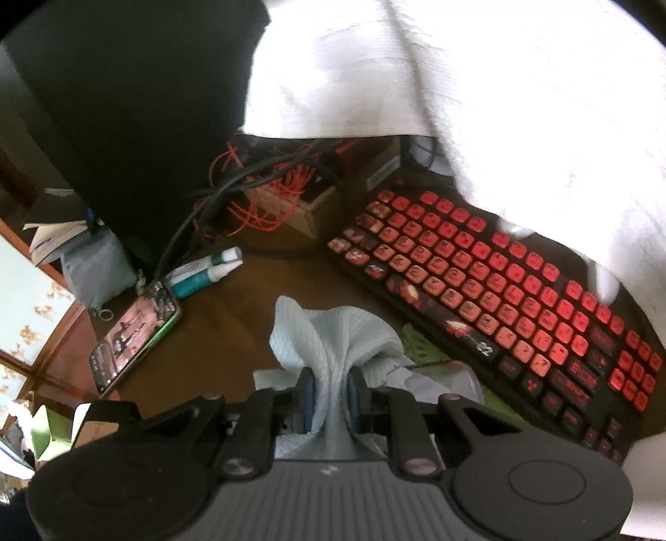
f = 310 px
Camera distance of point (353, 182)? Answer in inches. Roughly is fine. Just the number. 12
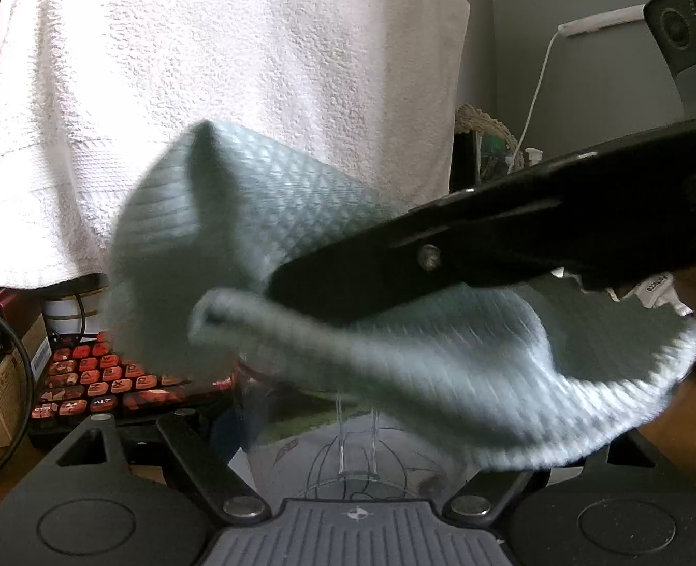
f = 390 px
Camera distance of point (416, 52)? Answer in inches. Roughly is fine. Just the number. 15
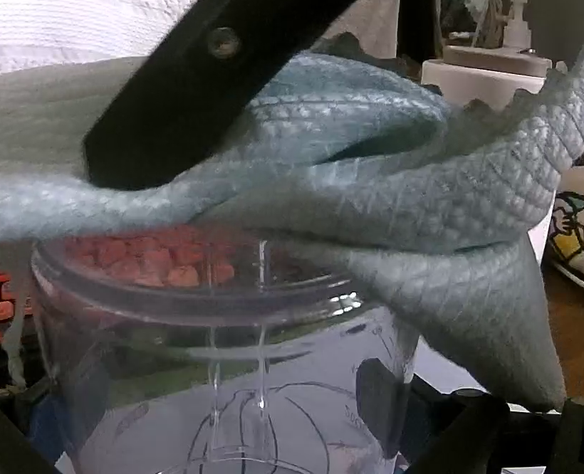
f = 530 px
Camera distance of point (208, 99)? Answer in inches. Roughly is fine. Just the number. 3
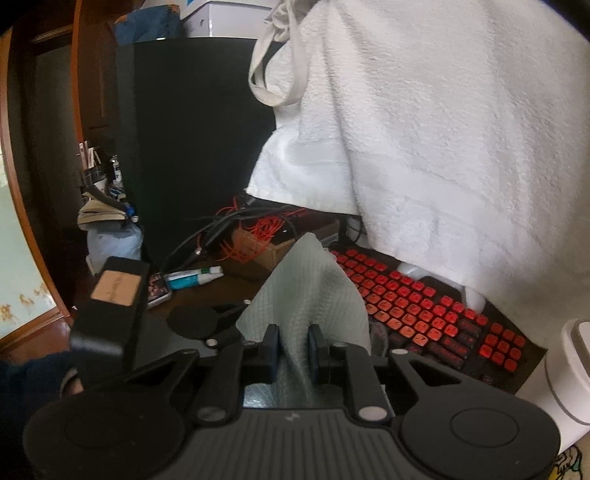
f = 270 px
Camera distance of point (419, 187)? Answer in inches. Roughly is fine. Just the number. 12
